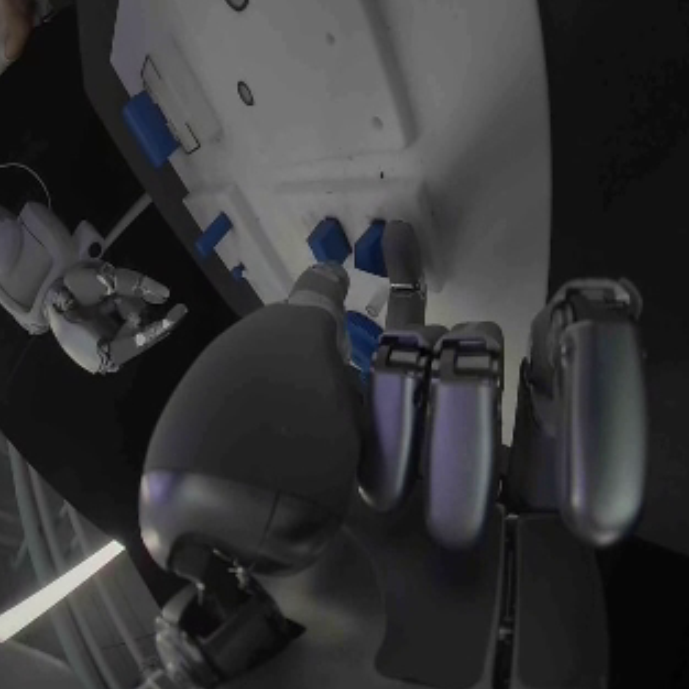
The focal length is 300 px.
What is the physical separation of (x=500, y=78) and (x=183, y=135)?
213 millimetres

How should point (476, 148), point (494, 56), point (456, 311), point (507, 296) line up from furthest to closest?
1. point (456, 311)
2. point (507, 296)
3. point (476, 148)
4. point (494, 56)

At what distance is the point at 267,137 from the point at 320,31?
0.071m

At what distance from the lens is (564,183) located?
0.077 meters

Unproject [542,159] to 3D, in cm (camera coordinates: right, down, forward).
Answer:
(6.4, -4.5, 7.4)

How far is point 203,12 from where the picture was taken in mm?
99

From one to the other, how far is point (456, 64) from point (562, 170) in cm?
4.5

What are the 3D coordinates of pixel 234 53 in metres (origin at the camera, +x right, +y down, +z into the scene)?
(-0.055, -0.112, 0.110)

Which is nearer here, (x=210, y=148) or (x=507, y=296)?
(x=507, y=296)

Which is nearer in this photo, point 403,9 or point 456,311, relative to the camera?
point 403,9

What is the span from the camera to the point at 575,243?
3.48 inches

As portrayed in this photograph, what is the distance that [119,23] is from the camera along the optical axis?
0.153 m

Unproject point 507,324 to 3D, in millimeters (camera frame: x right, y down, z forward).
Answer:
(82, -6, 137)

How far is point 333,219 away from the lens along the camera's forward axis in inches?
6.23

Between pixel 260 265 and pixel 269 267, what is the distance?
0.012 meters

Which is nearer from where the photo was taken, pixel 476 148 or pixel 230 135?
pixel 476 148

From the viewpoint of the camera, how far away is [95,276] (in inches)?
8.69

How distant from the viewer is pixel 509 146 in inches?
3.12

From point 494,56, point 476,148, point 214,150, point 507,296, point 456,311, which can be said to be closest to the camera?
point 494,56

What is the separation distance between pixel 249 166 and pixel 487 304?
17.3 centimetres

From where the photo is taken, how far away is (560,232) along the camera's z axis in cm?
9.0

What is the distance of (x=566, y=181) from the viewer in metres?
0.076

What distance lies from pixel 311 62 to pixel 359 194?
54 millimetres
